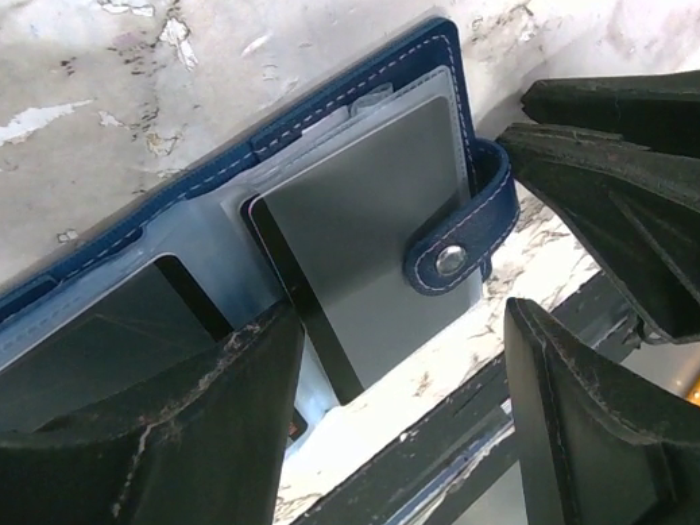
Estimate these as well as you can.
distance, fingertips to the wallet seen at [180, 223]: 59 millimeters
